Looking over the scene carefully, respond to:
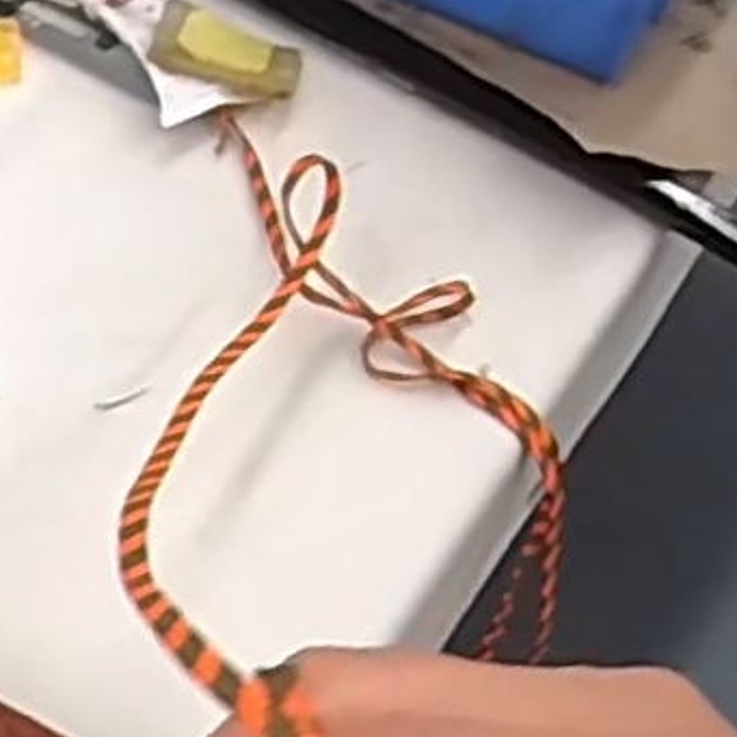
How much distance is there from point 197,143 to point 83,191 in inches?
1.55

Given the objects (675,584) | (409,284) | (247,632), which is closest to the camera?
(247,632)

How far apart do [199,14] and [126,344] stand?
0.393 ft

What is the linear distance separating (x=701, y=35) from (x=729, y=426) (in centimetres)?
123.7

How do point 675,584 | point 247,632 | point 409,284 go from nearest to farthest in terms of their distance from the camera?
point 247,632 < point 409,284 < point 675,584

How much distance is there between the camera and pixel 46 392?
0.386 m

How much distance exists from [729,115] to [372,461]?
6.67 inches

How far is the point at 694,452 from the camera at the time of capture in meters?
1.699

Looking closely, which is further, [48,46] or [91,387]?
[48,46]

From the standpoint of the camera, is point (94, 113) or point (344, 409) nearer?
point (344, 409)

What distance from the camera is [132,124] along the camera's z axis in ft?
1.453

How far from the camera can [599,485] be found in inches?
69.83

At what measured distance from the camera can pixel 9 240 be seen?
41.5 cm

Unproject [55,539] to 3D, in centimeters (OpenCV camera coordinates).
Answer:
(-8.4, 4.6, 36.3)

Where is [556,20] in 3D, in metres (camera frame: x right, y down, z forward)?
(0.059, -0.109, 0.448)

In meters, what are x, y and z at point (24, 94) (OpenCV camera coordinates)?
(-0.110, -0.088, 0.445)

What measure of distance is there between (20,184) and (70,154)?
0.063 feet

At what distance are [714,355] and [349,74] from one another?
1233 millimetres

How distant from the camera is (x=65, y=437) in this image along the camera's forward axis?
1.242 feet

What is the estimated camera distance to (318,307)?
1.284ft

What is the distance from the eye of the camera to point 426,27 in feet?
1.526

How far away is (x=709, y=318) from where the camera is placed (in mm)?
1601
